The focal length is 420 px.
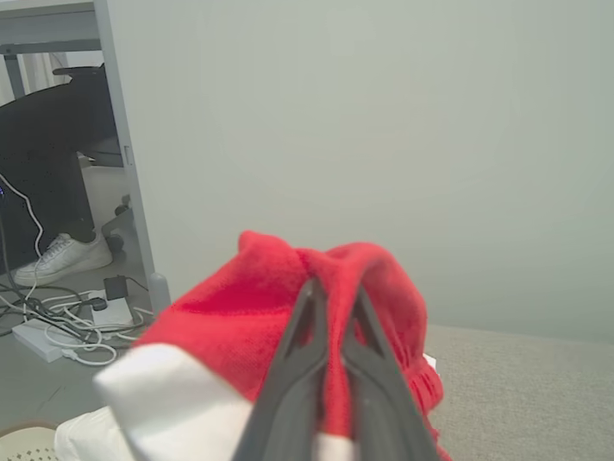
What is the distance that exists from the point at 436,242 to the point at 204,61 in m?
0.493

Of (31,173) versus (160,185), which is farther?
(31,173)

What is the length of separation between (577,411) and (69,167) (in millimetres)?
1619

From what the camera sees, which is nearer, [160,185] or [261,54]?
[261,54]

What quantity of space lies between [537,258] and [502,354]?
32.9cm

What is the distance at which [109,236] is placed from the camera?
5.651 feet

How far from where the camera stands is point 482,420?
1.048 feet

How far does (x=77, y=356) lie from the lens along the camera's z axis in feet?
3.520

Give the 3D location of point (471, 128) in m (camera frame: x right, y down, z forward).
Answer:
(0.252, -0.157, 0.645)

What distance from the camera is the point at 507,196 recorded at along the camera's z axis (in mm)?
660

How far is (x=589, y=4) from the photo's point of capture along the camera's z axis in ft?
1.798

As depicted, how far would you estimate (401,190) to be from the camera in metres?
0.711

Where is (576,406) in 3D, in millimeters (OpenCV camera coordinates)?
(227, 148, 328)

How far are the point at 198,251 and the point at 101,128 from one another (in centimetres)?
93.4

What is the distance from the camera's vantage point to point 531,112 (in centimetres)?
61.2

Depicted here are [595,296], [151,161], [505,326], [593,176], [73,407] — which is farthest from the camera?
[73,407]

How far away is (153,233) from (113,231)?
985mm

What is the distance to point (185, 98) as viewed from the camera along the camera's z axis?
30.31 inches

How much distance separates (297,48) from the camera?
0.686 meters

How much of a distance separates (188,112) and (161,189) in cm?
16.4

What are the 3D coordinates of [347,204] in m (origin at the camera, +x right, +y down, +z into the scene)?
(0.073, -0.045, 0.747)

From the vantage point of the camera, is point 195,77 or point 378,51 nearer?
point 378,51

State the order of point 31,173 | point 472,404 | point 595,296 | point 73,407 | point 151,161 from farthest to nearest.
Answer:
point 31,173 > point 73,407 > point 151,161 > point 595,296 > point 472,404
